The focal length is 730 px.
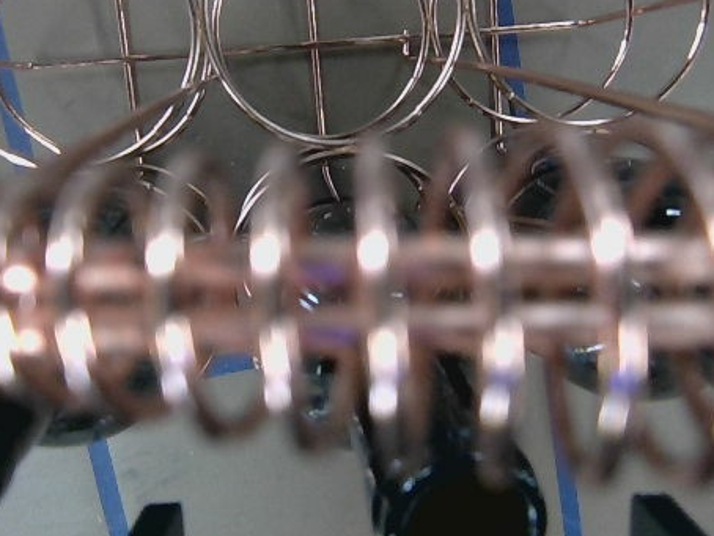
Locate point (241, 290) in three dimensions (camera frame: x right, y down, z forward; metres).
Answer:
(-0.023, 0.004, 0.144)

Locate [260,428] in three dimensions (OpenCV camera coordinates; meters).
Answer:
(-0.050, 0.082, 0.377)

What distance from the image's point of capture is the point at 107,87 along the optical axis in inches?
13.33

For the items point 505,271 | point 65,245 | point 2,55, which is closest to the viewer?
point 505,271

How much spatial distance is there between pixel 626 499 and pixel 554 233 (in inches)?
9.82

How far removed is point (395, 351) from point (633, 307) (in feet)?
0.16

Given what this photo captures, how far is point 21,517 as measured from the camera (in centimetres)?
37.6

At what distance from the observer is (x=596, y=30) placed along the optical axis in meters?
0.36

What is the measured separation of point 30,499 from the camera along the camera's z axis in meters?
0.37

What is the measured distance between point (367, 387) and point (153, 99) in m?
0.23

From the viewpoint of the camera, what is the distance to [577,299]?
0.15 meters

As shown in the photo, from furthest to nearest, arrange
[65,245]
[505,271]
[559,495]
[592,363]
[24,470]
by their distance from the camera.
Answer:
[559,495], [24,470], [592,363], [65,245], [505,271]

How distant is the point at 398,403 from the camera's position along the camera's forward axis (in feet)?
0.45

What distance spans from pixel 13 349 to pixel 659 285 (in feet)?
0.43

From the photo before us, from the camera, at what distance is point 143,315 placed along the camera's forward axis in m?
0.15

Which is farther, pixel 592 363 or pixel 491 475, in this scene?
pixel 592 363

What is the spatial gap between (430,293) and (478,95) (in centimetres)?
24.2

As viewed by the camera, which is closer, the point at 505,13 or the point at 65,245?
the point at 65,245

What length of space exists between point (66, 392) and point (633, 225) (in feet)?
0.51

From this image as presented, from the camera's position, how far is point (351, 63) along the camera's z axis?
349 millimetres

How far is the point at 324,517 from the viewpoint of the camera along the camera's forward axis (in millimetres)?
394

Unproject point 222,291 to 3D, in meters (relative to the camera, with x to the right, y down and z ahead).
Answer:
(-0.027, 0.005, 0.145)
